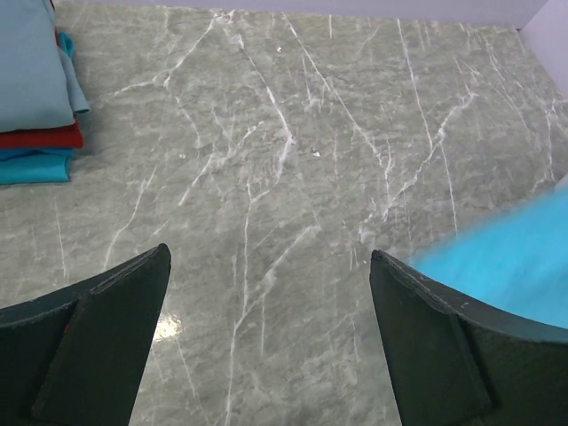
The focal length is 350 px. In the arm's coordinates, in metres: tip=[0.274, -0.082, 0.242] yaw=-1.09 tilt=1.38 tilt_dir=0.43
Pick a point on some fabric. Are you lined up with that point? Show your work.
Fabric: pixel (42, 95)
Where the gripper would land, going straight down: (218, 336)
Error right in the image: about -0.180 m
Error up in the image: about 0.175 m
Image right, in the arm's axes = (cos(yaw), sin(yaw)) = (cos(-1.09), sin(-1.09)) = (0.462, -0.887)
Image up, in the arm's axes = (-sin(yaw), cos(yaw)) = (0.887, 0.462)
Move = error right * image right + error up * image up = -0.180 * (0.462, -0.887) + 0.175 * (0.887, 0.462) = (0.072, 0.241) m
Goal = tip + move = (0.274, -0.082) + (0.072, 0.241) = (0.346, 0.159) m
Length of the move = sqrt(0.072^2 + 0.241^2) = 0.252 m
Lined up (within 0.02 m)? 0.252 >= 0.02, so no
